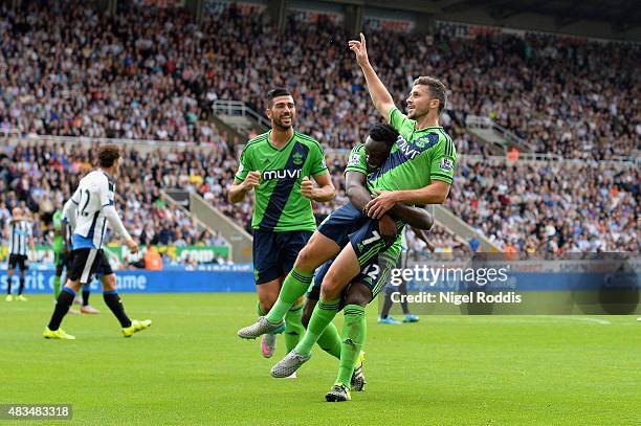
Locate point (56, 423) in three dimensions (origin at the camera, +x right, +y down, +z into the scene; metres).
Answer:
(-1.74, 1.38, 7.36)

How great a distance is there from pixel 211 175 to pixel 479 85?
19.2 m

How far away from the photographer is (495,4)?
59.1 metres

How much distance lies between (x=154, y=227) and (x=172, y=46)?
13498 mm

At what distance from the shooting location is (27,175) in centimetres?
3609

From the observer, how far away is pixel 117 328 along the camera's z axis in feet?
57.4

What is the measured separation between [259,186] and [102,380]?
2267 millimetres

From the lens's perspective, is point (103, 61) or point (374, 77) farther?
point (103, 61)

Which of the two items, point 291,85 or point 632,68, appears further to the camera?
point 632,68

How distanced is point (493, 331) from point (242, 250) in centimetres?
2104

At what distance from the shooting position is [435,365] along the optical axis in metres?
11.8

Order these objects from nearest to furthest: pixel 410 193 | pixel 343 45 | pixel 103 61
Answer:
pixel 410 193
pixel 103 61
pixel 343 45

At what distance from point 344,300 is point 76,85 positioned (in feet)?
114

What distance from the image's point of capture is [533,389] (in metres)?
9.49

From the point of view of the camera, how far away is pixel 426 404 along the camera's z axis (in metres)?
8.47

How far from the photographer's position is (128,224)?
3591 centimetres

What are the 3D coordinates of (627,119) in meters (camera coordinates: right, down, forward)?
(15.48, -4.69, 56.34)

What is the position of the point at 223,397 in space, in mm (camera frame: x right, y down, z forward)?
(-766, 1458, 8852)

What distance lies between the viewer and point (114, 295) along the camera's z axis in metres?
15.0

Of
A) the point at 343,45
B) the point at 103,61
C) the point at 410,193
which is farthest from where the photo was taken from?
the point at 343,45

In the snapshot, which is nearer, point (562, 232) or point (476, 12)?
point (562, 232)

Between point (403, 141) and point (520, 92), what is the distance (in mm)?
48121

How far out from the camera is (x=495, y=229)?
44969 mm
